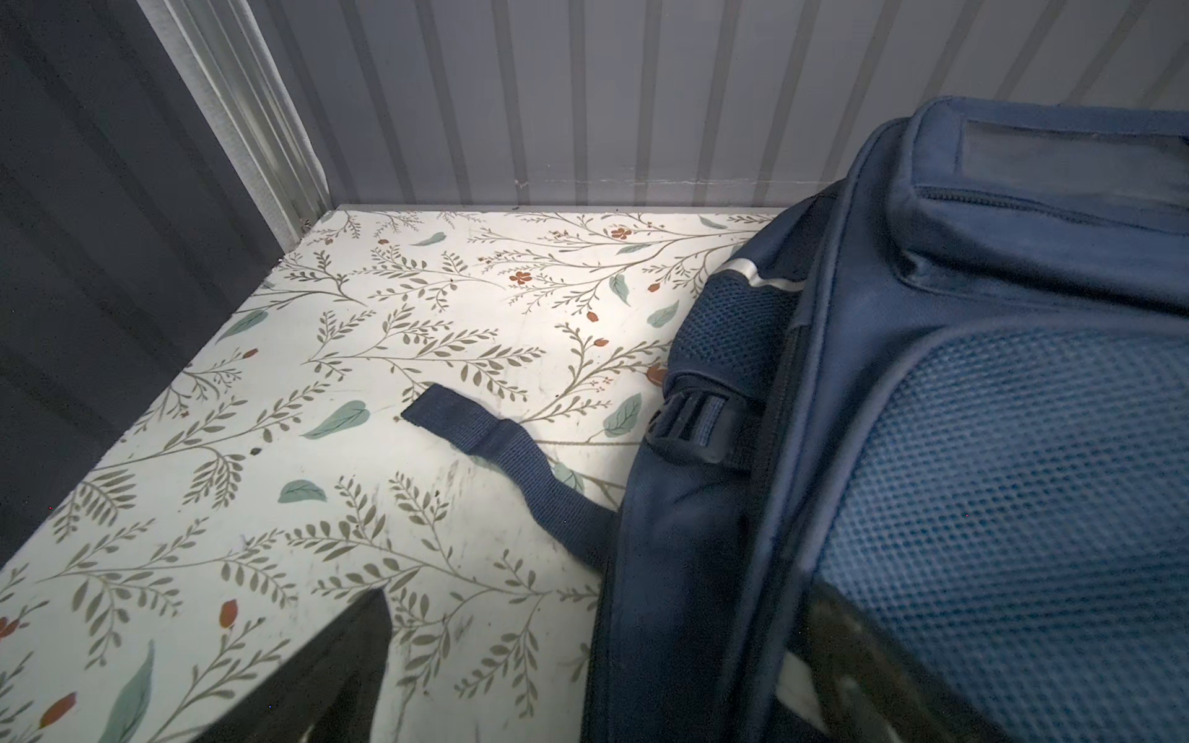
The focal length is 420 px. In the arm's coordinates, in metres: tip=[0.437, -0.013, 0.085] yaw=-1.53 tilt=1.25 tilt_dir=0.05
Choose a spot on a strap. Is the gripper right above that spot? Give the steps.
Strap: at (489, 437)
Going straight down, the gripper lands at: (596, 684)
Gap right in the image: about -0.052 m
Gap up in the image: about 0.096 m
Image right, in the arm's axes = (cos(yaw), sin(yaw)) = (cos(-1.53), sin(-1.53)) = (0.041, -0.999)
Image up, in the arm's axes = (-sin(yaw), cos(yaw)) = (0.999, 0.041)
Move = gap right * image right + gap up * image up = -0.052 * (0.041, -0.999) + 0.096 * (0.999, 0.041) = (0.094, 0.056) m
New position = tip + move = (0.437, -0.013) + (0.094, 0.056) = (0.531, 0.043) m
Length of the move = sqrt(0.094^2 + 0.056^2) = 0.109 m
Lined up (within 0.02 m)? 0.109 >= 0.02, so no
